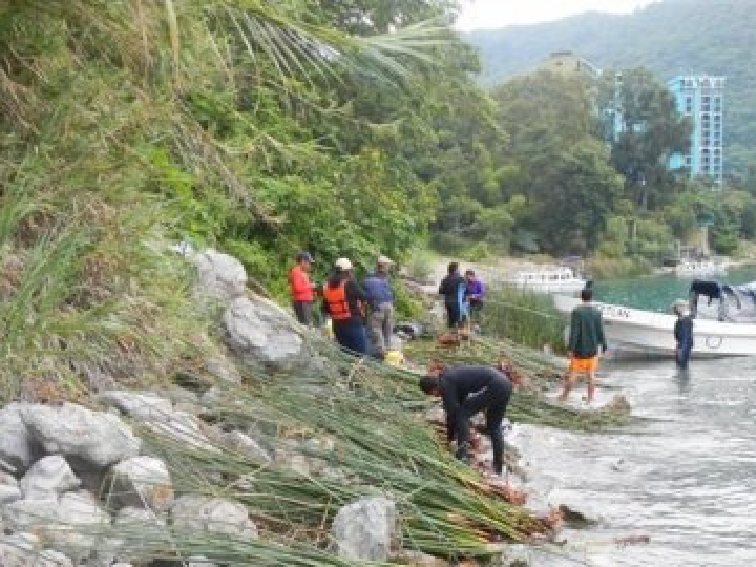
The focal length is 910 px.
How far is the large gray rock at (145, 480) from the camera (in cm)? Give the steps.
Endpoints: (108, 488), (173, 488)
Physical size ≈ 33.2 cm
Size in pixels = 173 − 108 = 65 px
Distance from the camera = focal length × physical size ÷ size in pixels = 910 × 33.2 ÷ 65 = 464.8 cm
